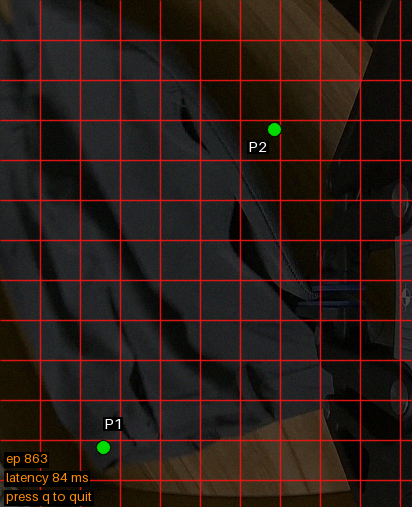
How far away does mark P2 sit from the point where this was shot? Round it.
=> It's about 0.21 m away.
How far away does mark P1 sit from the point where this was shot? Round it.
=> I'd estimate 0.35 m.
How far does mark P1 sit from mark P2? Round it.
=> 0.39 m
